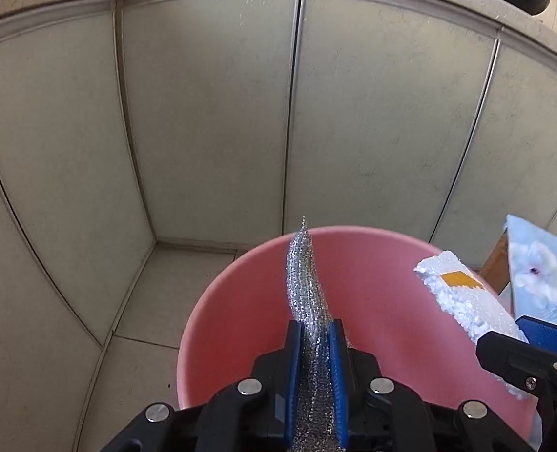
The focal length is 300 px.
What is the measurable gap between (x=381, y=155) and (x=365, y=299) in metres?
0.44

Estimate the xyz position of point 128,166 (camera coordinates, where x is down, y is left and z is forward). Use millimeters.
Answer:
(-152, 370, 666)

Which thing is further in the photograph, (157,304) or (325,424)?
(157,304)

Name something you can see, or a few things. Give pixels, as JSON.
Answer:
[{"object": "silver mesh scouring cloth", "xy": [306, 274]}]

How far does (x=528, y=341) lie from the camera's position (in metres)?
0.10

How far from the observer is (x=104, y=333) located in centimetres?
58.8

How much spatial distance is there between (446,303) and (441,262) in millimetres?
27

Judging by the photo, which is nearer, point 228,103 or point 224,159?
point 228,103

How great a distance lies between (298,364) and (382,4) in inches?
23.13

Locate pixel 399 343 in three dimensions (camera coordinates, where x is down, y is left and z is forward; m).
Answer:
(0.119, -0.122, 0.272)

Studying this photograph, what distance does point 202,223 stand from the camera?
0.80 metres

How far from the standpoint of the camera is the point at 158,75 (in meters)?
0.55

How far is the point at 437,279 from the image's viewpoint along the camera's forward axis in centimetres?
14.2

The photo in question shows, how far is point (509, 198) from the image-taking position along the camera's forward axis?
0.62 metres

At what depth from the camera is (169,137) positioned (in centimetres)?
64.6

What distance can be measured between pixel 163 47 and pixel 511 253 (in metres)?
0.67

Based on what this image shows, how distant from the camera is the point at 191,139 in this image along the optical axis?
644 millimetres
